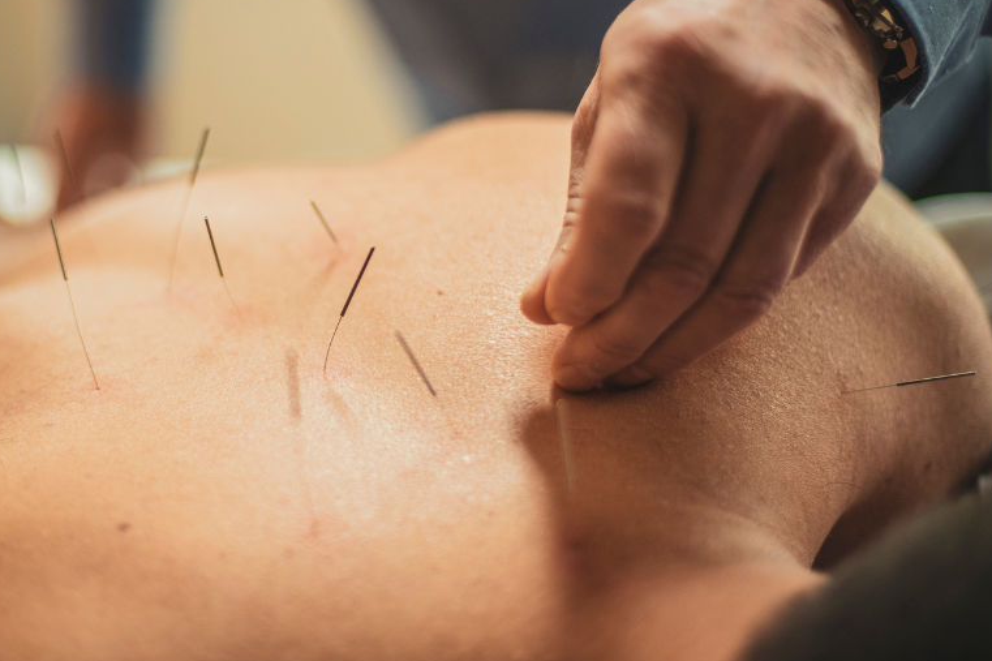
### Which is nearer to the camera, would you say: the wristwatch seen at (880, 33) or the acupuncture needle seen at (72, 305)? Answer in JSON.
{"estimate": "wristwatch"}

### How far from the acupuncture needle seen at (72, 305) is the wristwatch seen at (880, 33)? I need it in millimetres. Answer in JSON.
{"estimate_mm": 224}

